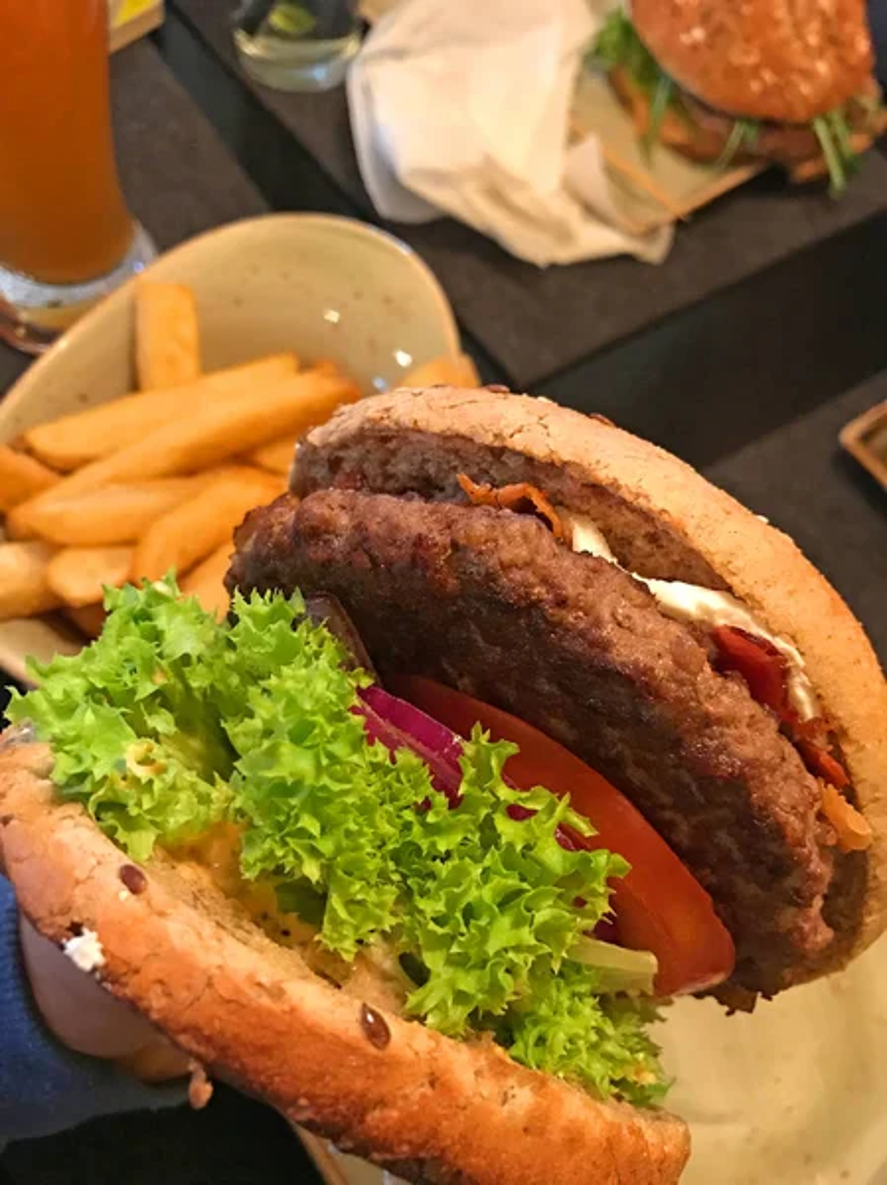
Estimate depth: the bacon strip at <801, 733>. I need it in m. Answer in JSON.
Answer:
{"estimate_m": 0.305}
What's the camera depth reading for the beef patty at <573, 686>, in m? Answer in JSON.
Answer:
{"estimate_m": 0.295}
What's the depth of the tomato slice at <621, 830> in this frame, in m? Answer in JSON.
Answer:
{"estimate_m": 0.308}
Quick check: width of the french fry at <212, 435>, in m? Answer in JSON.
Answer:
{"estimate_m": 0.011}
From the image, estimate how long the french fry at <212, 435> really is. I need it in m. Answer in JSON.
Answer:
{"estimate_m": 0.074}
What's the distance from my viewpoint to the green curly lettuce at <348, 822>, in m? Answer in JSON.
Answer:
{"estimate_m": 0.278}
